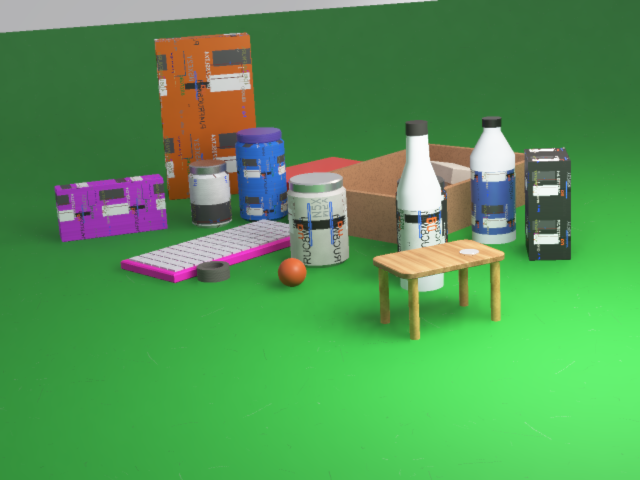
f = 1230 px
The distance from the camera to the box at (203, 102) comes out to 229 centimetres.
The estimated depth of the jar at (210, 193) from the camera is 208 centimetres.
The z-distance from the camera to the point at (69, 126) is 323 centimetres.
